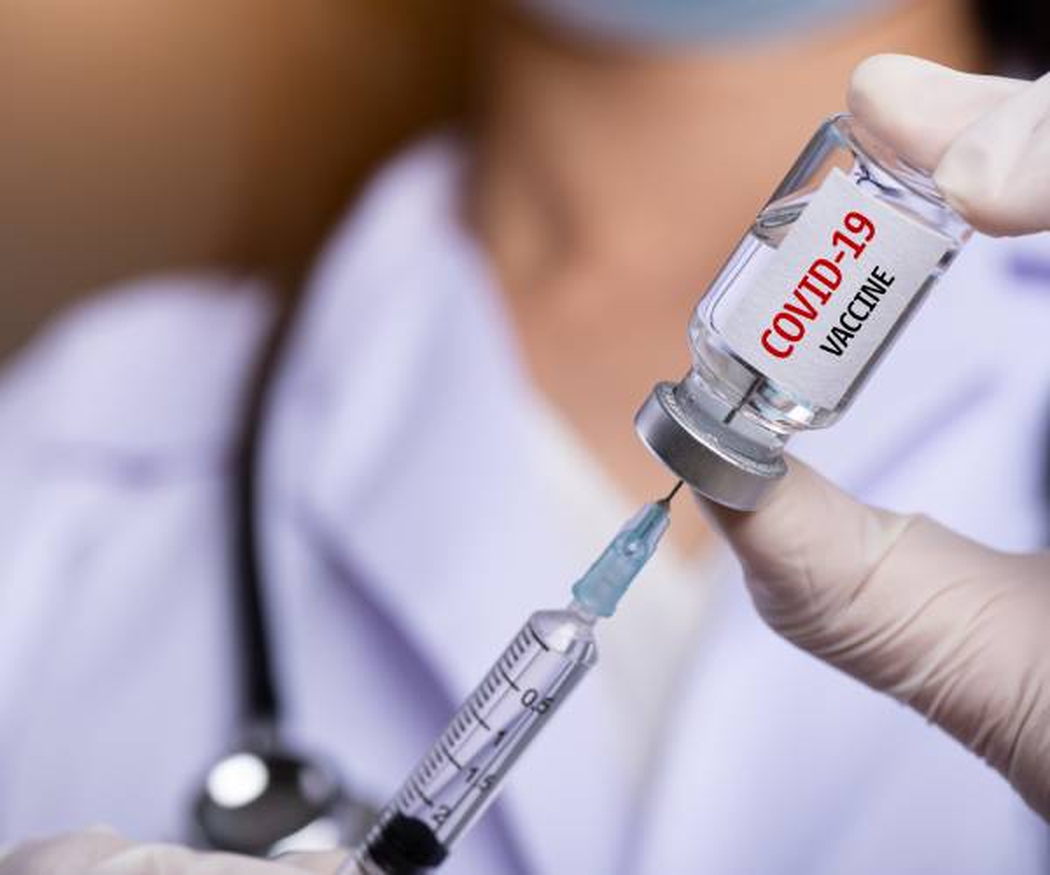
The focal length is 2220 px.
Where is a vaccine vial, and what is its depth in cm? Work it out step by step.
Position in the image: (800, 312)
Edges: (688, 483), (902, 161)
Span in pixels = sqrt((902 - 688)^2 + (483 - 161)^2) = 387 px
True span: about 5.1 cm
Depth = focal length * true span / span in pixels = 2220 * 5.1 / 387 = 29.3 cm
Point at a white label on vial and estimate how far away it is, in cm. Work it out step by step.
Position in the image: (832, 293)
Edges: (765, 375), (896, 212)
Span in pixels = sqrt((896 - 765)^2 + (375 - 212)^2) = 209 px
True span: about 2.7 cm
Depth = focal length * true span / span in pixels = 2220 * 2.7 / 209 = 28.7 cm
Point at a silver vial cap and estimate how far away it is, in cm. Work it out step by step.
Position in the image: (709, 445)
Edges: (646, 401), (769, 487)
Span in pixels = sqrt((769 - 646)^2 + (487 - 401)^2) = 150 px
True span: about 2.0 cm
Depth = focal length * true span / span in pixels = 2220 * 2.0 / 150 = 29.6 cm
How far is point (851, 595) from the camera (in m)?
0.316
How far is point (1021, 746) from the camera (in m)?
0.315
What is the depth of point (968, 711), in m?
0.318
